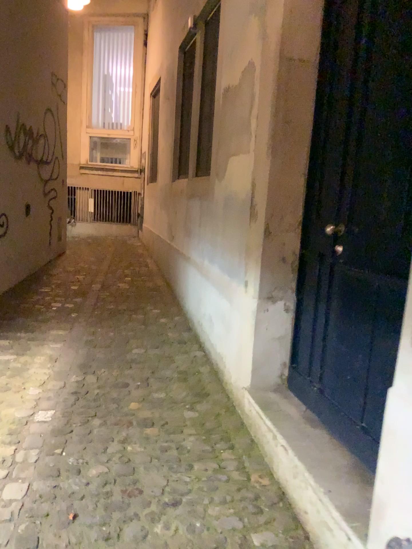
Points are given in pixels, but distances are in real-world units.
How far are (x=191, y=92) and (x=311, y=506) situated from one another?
373cm

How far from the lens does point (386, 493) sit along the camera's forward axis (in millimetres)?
1192

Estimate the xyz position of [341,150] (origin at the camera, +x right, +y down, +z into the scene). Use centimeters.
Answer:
(57, -50, 192)

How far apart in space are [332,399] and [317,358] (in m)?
0.22

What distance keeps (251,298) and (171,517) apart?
1.05 metres

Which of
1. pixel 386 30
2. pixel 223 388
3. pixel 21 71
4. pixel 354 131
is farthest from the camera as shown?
pixel 21 71

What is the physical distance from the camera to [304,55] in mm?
2047

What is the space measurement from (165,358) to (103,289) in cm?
149

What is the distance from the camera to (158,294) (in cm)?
425

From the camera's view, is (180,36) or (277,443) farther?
(180,36)

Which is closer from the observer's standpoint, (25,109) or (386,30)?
(386,30)

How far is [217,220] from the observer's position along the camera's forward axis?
292 centimetres

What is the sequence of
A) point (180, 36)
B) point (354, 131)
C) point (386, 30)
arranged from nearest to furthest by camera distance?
point (386, 30)
point (354, 131)
point (180, 36)

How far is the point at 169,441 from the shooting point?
2.06m

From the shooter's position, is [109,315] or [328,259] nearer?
[328,259]

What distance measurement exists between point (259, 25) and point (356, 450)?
1971mm

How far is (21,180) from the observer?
13.8 ft

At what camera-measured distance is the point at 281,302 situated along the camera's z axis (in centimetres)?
224

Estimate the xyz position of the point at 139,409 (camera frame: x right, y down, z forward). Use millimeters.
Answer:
(-334, 718, 2312)

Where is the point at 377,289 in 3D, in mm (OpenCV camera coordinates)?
(630, 77, 1661)

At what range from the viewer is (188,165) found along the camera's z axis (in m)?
4.36

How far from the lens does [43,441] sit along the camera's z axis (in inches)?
78.7

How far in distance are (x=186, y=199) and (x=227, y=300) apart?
1516 millimetres
